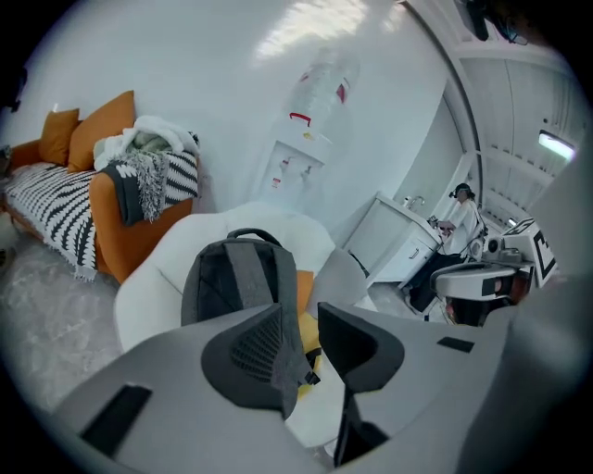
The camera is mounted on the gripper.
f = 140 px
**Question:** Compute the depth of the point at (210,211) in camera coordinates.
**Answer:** 879 millimeters

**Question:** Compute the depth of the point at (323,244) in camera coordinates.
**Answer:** 601 millimeters

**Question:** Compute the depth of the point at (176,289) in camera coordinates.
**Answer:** 279 millimeters

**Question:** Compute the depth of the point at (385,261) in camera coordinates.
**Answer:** 1021 millimeters

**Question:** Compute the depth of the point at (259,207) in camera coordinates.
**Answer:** 500 millimeters

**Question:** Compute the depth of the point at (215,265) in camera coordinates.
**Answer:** 229 millimeters

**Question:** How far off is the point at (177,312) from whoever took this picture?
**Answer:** 251 millimeters

